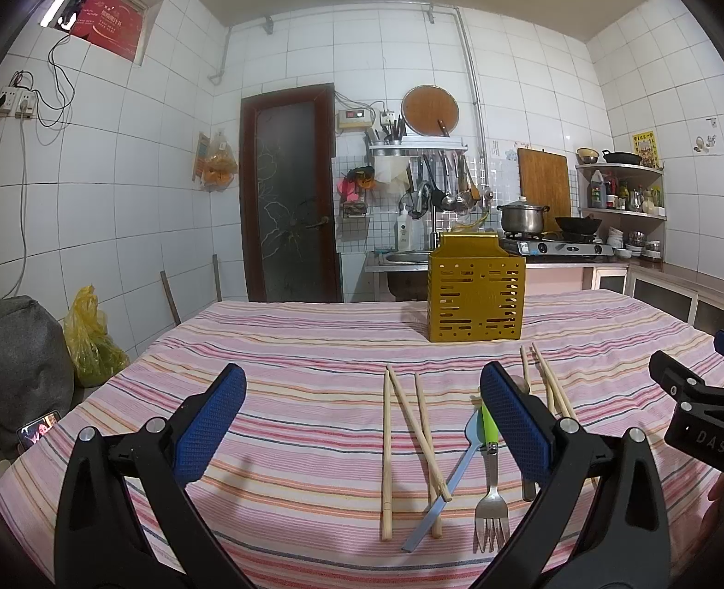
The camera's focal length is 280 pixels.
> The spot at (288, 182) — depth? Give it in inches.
Maybe 66.3 in.
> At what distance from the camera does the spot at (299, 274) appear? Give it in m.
I'd estimate 1.831 m.
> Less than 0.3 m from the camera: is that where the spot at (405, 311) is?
No.
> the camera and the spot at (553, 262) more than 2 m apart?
No.
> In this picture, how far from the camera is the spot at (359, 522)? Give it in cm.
14.3 cm from the camera.
